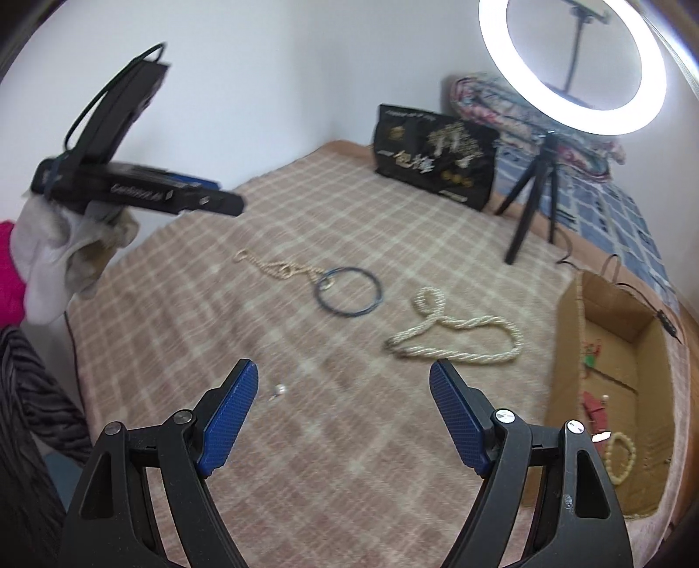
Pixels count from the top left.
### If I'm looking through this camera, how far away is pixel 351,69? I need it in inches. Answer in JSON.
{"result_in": 19.9}

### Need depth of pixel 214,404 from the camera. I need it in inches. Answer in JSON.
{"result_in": 3.0}

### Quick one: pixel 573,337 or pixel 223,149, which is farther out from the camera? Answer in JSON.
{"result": "pixel 223,149"}

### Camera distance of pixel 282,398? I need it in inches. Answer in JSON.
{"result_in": 8.3}

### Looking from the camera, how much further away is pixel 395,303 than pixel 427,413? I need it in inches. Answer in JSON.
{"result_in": 3.2}

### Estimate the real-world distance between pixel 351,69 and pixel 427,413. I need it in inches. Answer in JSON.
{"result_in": 28.5}

